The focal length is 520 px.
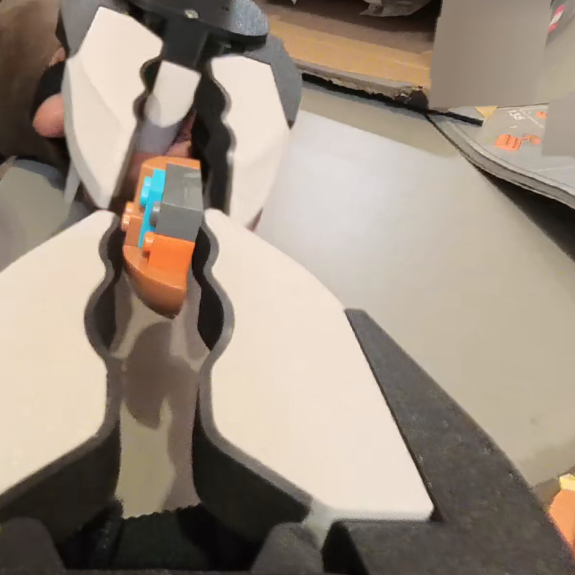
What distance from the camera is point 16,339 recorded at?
0.260ft

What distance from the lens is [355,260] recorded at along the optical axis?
285mm

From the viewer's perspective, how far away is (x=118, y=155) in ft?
0.45

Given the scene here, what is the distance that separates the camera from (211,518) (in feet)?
0.59

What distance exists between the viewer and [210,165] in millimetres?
169

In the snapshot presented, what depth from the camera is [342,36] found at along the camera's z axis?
496 mm

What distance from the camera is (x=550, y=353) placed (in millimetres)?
262

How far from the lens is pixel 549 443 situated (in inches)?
9.03

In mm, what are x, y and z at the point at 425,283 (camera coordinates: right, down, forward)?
(62, -4, 281)

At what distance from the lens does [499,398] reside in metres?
0.24
